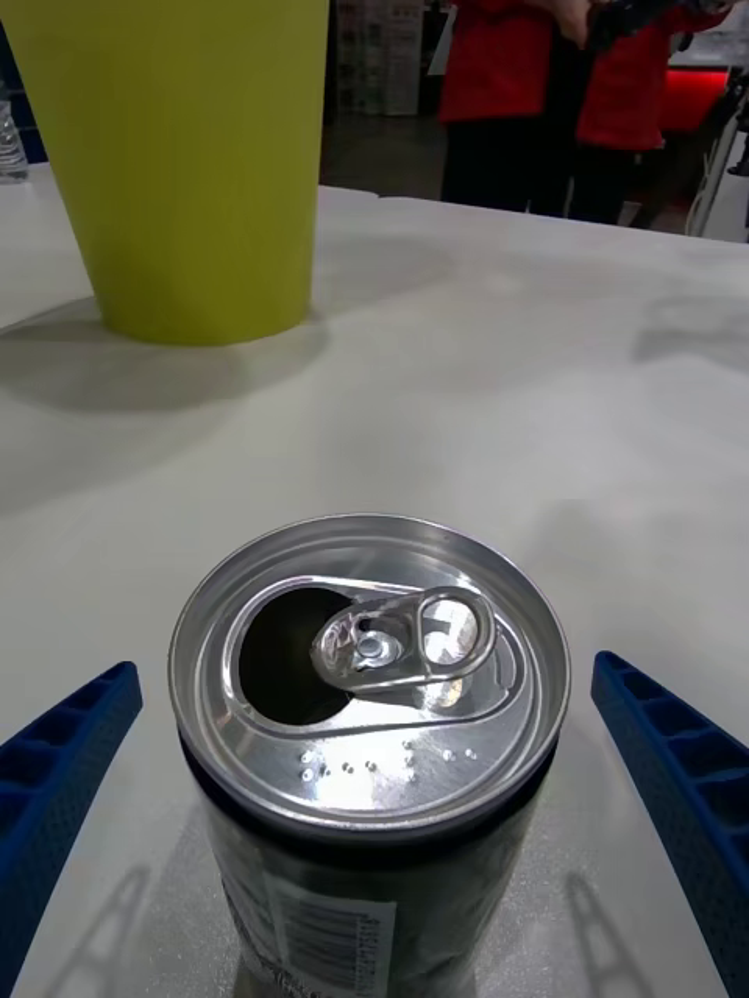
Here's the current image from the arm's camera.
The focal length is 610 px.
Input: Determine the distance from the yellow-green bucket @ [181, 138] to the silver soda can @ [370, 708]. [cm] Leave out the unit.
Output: 36.0
